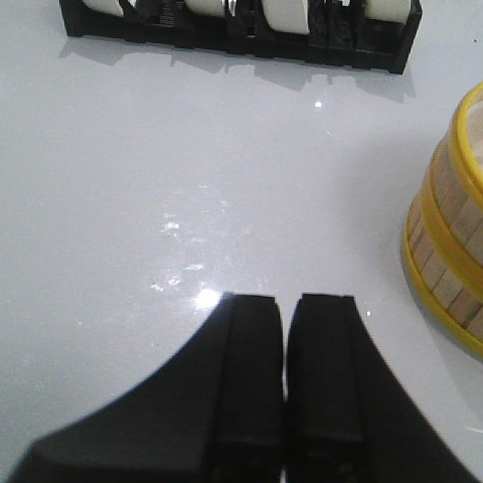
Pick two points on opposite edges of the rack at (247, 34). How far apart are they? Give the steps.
Real span: about 39.7 cm
Edge pixels: (74, 36), (415, 36)
Span in pixels = 415 - 74 = 341 px
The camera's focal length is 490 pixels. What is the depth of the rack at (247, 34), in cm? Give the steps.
Distance from the camera = focal length * real span / span in pixels = 490 * 39.7 / 341 = 57.0 cm
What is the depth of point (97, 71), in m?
0.547
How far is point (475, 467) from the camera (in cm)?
32.6
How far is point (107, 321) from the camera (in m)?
0.361
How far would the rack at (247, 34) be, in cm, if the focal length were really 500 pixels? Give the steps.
Distance from the camera = focal length * real span / span in pixels = 500 * 39.7 / 341 = 58.2 cm
